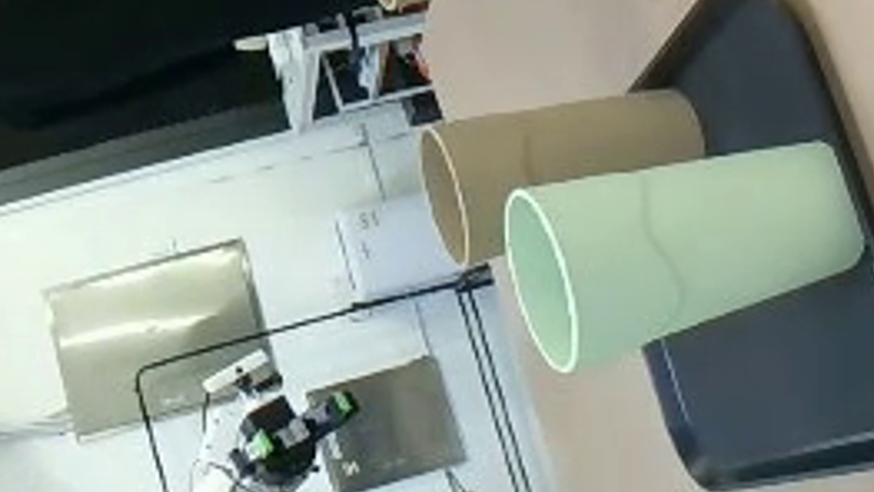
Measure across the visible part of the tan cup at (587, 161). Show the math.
Actual span: about 16.6 cm
Opposite edges: (431, 201), (699, 134)
Span in pixels = sqrt((699 - 431)^2 + (201 - 134)^2) = 276 px
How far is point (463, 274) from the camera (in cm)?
443.9
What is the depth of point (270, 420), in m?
1.308
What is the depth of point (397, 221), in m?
4.494
